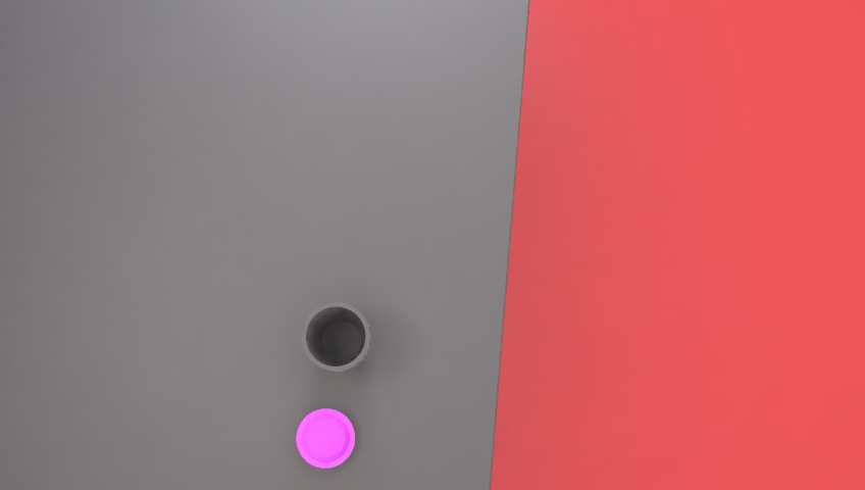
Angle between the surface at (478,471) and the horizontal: 0°
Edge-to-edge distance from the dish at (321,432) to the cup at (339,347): 3.9 cm
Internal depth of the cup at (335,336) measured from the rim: 6.8 cm
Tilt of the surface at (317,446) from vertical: 89°
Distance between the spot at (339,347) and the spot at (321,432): 8.1 cm
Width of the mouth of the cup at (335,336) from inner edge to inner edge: 5.3 cm
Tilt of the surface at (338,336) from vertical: 90°
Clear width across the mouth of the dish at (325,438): 4.5 cm
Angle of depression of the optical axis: 81°
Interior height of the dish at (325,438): 0.8 cm
